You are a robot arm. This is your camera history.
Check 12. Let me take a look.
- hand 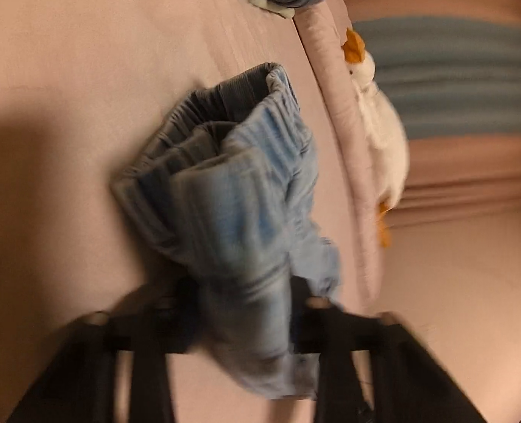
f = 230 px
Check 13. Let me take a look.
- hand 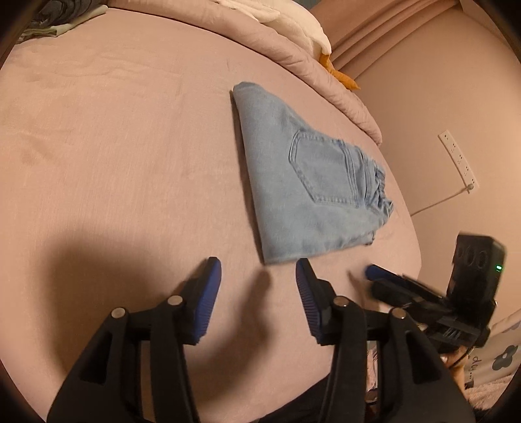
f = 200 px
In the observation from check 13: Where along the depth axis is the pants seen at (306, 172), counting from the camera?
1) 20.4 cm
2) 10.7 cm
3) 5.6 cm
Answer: 1) 20.4 cm
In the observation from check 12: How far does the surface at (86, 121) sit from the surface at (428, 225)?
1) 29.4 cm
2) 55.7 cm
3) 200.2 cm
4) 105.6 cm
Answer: 3) 200.2 cm
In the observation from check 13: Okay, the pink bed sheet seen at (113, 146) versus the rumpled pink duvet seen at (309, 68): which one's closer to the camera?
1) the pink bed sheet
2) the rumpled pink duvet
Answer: 1) the pink bed sheet
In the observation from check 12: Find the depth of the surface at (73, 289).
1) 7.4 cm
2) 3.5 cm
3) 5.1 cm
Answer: 1) 7.4 cm
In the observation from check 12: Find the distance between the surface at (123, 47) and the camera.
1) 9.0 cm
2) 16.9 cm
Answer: 1) 9.0 cm
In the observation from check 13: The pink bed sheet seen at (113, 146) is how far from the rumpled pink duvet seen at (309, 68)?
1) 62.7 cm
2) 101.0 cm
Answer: 1) 62.7 cm
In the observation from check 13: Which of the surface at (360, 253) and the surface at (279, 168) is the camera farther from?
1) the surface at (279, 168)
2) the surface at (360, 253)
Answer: 2) the surface at (360, 253)
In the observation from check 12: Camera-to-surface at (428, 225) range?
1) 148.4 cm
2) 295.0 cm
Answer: 1) 148.4 cm
